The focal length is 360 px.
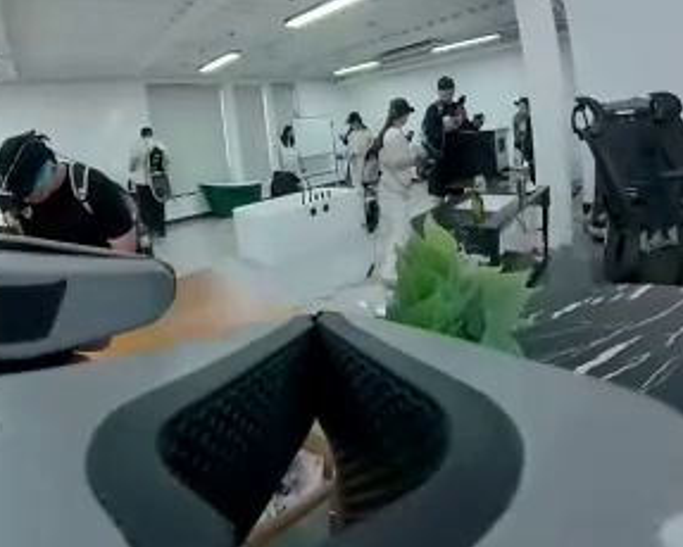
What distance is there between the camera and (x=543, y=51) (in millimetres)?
2124

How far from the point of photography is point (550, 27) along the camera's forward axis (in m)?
2.02

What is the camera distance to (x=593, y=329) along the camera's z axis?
1.918 feet

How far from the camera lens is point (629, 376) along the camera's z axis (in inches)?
18.35

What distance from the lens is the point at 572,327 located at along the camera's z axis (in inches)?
23.80
